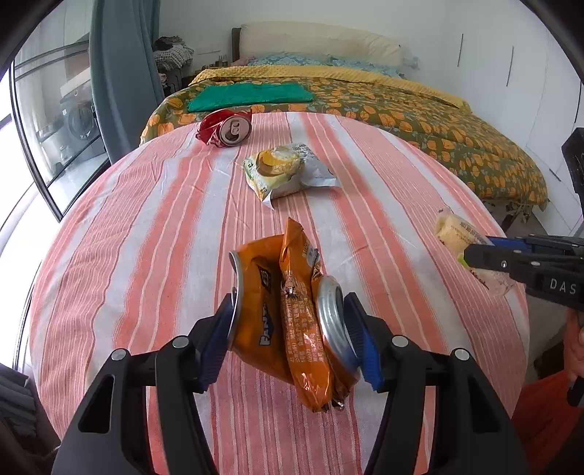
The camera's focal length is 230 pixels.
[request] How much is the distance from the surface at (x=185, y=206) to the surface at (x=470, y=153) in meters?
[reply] Straight-line distance, the surface at (x=185, y=206) to the surface at (x=470, y=153): 0.799 m.
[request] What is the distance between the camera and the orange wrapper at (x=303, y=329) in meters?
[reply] From where the picture was taken, the orange wrapper at (x=303, y=329) is about 0.085 m away.
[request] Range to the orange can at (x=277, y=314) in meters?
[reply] The estimated depth of the orange can at (x=277, y=314) from the camera is 0.096 m.
